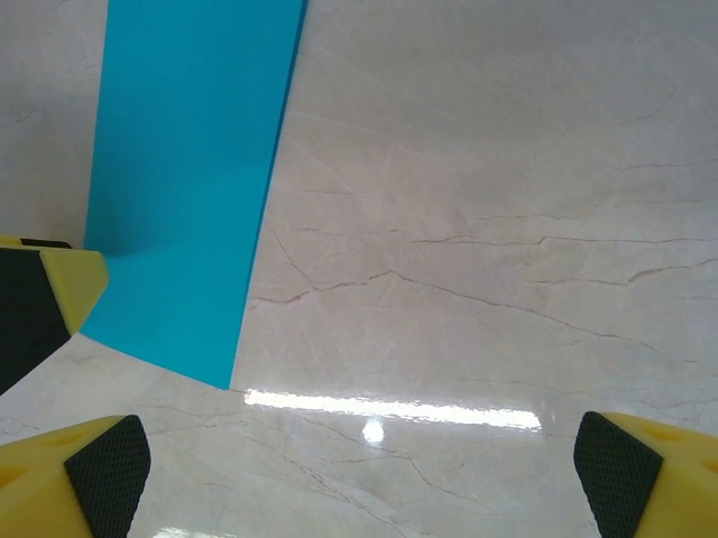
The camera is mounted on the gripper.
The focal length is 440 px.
What's the depth to pixel (540,476)?
A. 18.4 centimetres
B. 3.9 centimetres
C. 8.5 centimetres
D. 39.7 centimetres
Answer: A. 18.4 centimetres
How far from the camera would you say pixel (493,407) is?
A. 18.4 centimetres
B. 11.0 centimetres
Answer: A. 18.4 centimetres
How far away does pixel (424,448) sit from the point where this was shot?
A. 19.6 centimetres
B. 9.1 centimetres
C. 42.6 centimetres
D. 92.4 centimetres
Answer: A. 19.6 centimetres
how far pixel (424,448) from pixel (582,385)
A. 7.2 centimetres
B. 56.5 centimetres
C. 28.5 centimetres
D. 14.3 centimetres
Answer: A. 7.2 centimetres
Estimate the camera's range to pixel (172,289).
A. 97.4 centimetres
B. 22.0 centimetres
C. 46.3 centimetres
Answer: B. 22.0 centimetres
Say which is nearer to the lens: pixel (582,385) or pixel (291,297).
A. pixel (291,297)
B. pixel (582,385)
Answer: B. pixel (582,385)
How far into the scene is pixel (270,215), counting from the camera?
A. 19.7 centimetres
B. 6.7 centimetres
C. 11.5 centimetres
Answer: A. 19.7 centimetres
